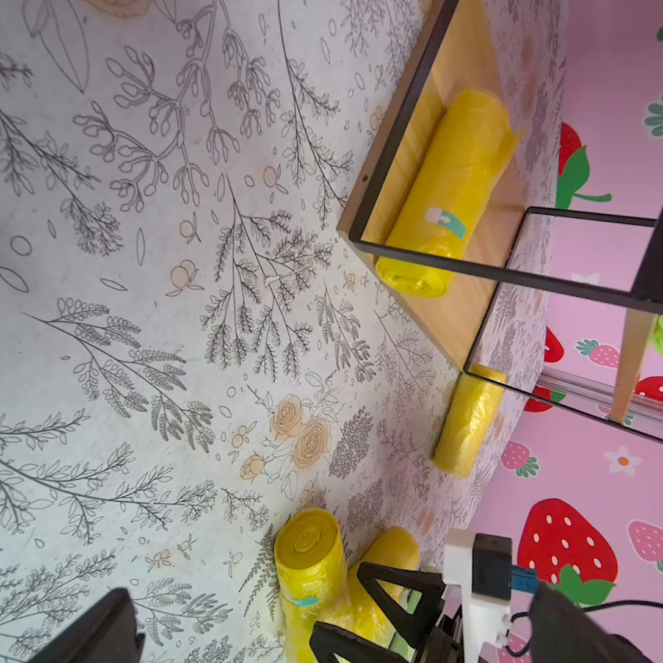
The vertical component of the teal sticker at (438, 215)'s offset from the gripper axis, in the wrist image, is 0.05 metres up.
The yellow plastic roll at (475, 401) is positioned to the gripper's right.
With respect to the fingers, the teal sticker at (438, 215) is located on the right.
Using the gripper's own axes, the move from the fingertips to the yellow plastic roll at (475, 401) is 0.16 metres right, 0.16 metres down and 0.35 metres forward.
